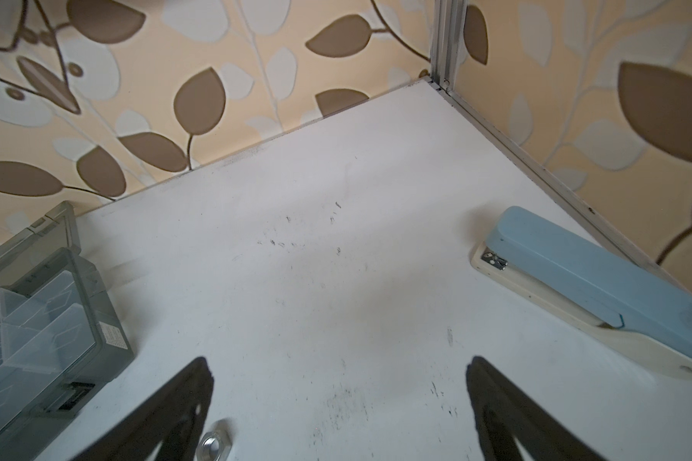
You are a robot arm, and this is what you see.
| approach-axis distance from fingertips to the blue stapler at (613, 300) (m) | 0.081 |
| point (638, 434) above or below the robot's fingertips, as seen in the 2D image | below |
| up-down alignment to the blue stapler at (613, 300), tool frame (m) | 0.038 down |
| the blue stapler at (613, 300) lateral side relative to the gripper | right |
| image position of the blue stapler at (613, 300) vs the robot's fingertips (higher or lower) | higher |
